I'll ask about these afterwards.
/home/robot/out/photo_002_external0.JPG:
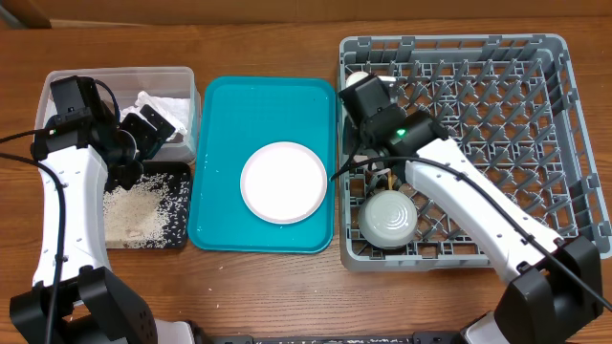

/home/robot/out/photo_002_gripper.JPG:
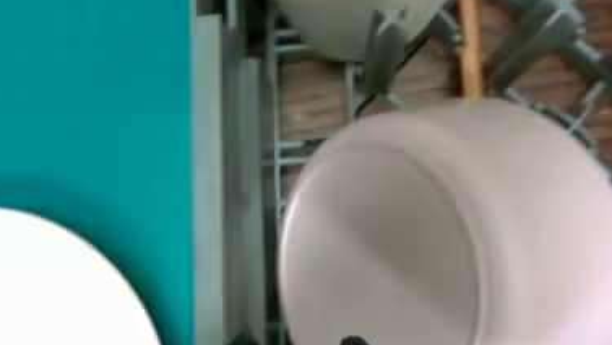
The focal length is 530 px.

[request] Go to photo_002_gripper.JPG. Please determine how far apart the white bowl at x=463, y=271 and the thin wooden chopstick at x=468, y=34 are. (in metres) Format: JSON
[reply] {"answer_m": 0.131}
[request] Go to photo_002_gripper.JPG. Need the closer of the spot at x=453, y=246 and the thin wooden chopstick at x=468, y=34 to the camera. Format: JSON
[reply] {"answer": "spot at x=453, y=246"}
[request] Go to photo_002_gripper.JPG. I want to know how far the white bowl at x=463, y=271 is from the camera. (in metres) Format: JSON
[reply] {"answer_m": 0.133}
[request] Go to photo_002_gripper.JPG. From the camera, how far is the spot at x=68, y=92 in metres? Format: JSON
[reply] {"answer_m": 0.265}
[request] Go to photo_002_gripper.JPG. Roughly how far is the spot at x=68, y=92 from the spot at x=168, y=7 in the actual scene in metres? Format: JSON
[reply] {"answer_m": 0.066}
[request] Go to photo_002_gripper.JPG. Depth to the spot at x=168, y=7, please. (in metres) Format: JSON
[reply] {"answer_m": 0.265}
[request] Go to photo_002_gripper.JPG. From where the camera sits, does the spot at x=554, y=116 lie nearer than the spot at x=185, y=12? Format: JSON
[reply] {"answer": true}
